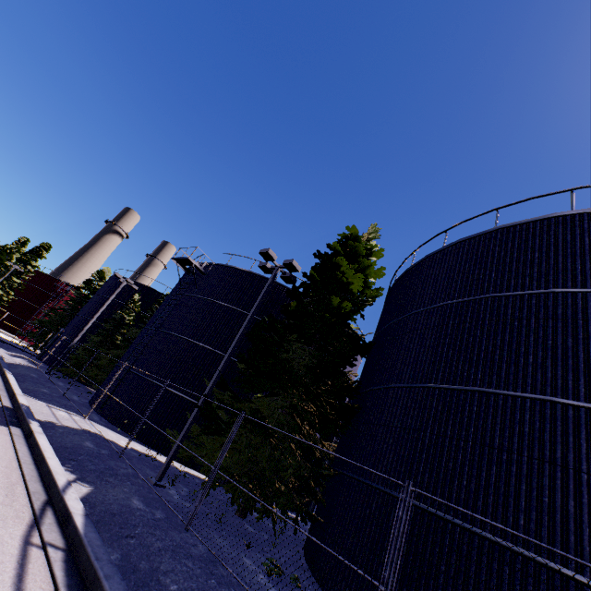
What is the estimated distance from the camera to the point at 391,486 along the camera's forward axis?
26.6ft

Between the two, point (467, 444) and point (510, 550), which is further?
point (467, 444)

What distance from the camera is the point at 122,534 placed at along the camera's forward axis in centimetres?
624

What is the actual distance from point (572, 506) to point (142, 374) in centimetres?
1964

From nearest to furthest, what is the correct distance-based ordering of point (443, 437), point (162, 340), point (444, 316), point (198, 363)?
point (443, 437)
point (444, 316)
point (198, 363)
point (162, 340)

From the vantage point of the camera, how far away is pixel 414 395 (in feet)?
30.3

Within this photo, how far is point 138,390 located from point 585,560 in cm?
1931

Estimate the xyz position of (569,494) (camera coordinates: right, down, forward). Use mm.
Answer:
(5277, 3835, 5695)

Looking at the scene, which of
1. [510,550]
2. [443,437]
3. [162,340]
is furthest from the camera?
[162,340]

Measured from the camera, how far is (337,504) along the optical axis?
9.70m

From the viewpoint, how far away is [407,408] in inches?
361

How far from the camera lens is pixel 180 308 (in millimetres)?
21047

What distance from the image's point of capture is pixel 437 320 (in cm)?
1026

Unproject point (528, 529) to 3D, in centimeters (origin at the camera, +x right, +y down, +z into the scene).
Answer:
(452, 454, 573)

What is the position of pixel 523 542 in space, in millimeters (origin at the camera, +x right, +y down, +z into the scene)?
(4372, 4745, 5676)

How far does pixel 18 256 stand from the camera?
60.3 m

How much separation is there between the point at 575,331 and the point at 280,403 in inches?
399

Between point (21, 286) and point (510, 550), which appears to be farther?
point (21, 286)

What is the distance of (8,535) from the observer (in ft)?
15.1

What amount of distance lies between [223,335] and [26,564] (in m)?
14.9

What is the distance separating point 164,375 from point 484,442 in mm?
16619

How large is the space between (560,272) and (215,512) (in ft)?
43.9

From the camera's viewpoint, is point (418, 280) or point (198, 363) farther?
point (198, 363)
